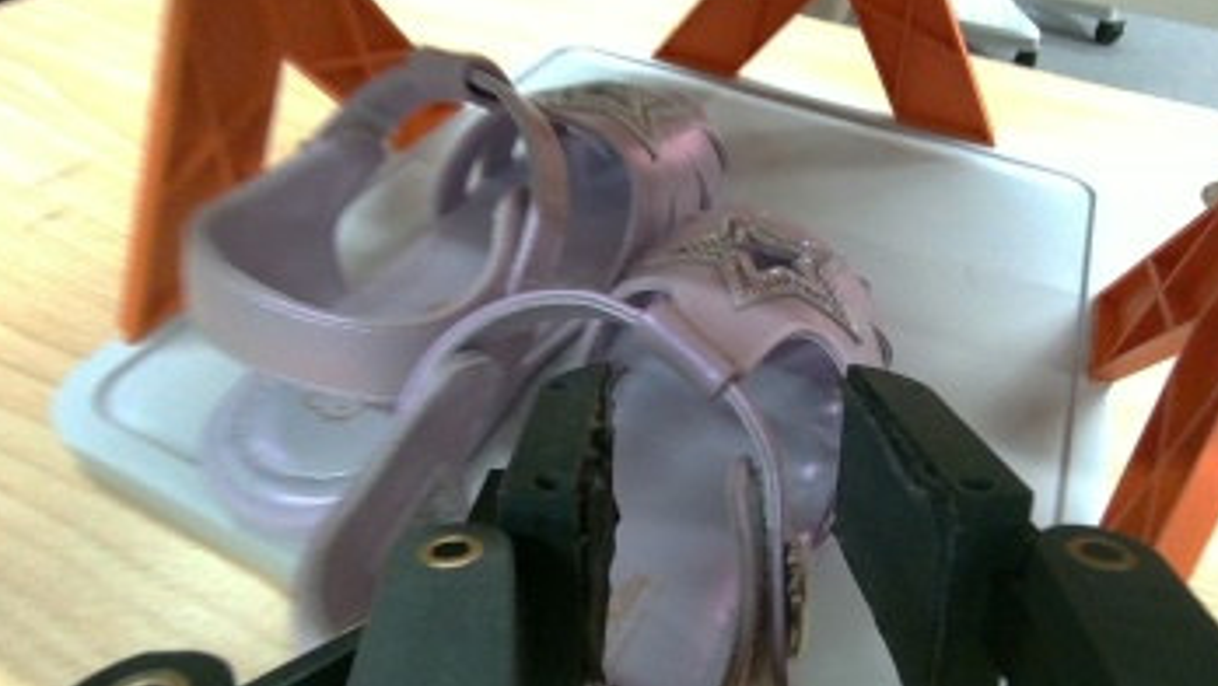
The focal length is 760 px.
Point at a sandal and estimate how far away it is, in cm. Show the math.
Pixel: (586, 162)
Edges: (220, 401), (608, 84)
Size in the image = √((608 - 220)² + (401 - 84)²) = 501 px
Physical size ≈ 12.7 cm
Depth = focal length · physical size / size in the image = 760 · 12.7 / 501 = 19.3 cm
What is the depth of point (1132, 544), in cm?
6.9
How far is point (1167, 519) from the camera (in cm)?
12.6
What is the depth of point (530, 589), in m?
0.07
